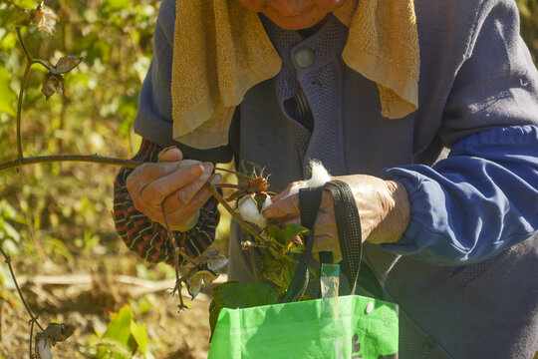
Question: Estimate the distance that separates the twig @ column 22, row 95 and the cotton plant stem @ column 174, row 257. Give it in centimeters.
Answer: Around 25.2 cm

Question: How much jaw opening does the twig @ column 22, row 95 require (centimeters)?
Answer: Around 0.4 cm

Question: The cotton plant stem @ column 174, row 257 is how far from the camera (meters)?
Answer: Around 1.216 m

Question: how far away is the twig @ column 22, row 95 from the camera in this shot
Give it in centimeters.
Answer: Around 117.0 cm

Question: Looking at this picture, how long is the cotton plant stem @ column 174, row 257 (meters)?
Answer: Around 0.121 m

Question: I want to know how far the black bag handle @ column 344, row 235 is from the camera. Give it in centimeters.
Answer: Around 111.8 cm

